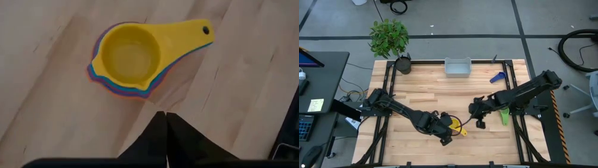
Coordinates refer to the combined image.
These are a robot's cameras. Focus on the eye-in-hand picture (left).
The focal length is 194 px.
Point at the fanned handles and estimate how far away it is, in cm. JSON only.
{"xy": [186, 34], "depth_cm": 20.9}
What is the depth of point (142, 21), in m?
0.269
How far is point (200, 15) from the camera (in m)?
0.280
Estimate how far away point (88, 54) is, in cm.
25.8
